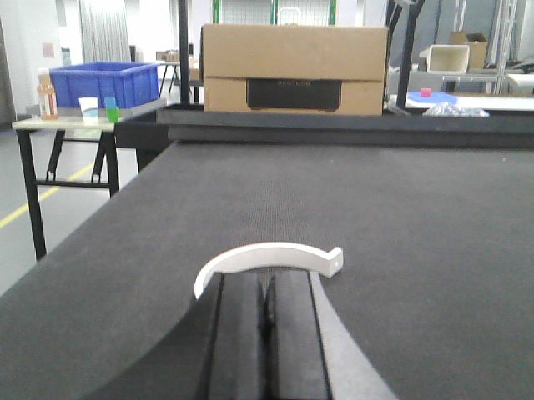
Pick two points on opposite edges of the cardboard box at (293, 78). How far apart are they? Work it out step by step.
Physical size ≈ 21.0 cm
Opposite edges: (293, 112), (295, 26)
Size in pixels = √((295 − 293)² + (112 − 26)²) = 86 px
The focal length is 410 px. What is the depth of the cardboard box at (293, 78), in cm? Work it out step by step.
Distance from the camera = focal length × physical size ÷ size in pixels = 410 × 21.0 ÷ 86 = 100.1 cm
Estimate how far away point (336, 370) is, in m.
0.075
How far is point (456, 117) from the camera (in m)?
1.036
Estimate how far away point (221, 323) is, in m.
0.087
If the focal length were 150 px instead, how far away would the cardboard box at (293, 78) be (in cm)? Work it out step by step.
Distance from the camera = focal length × physical size ÷ size in pixels = 150 × 21.0 ÷ 86 = 36.6 cm
